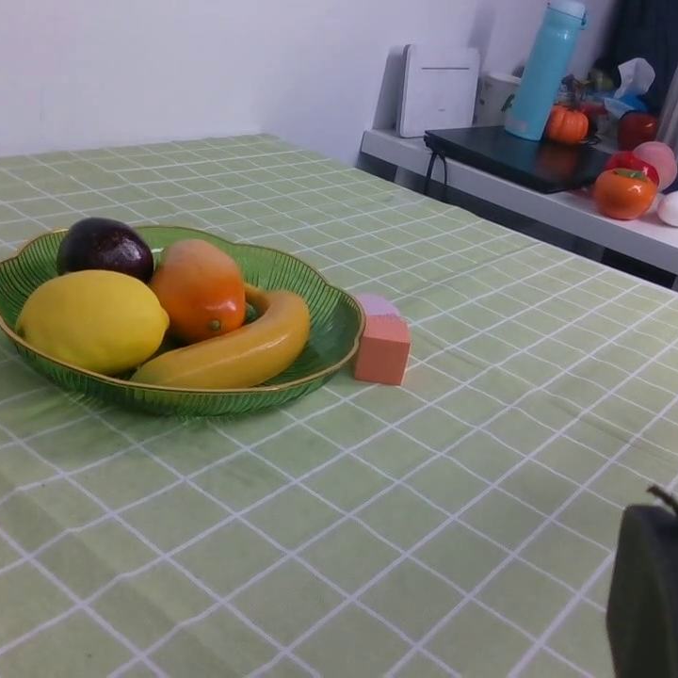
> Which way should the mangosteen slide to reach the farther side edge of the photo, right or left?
Right.
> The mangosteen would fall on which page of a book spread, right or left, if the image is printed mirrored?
Right.
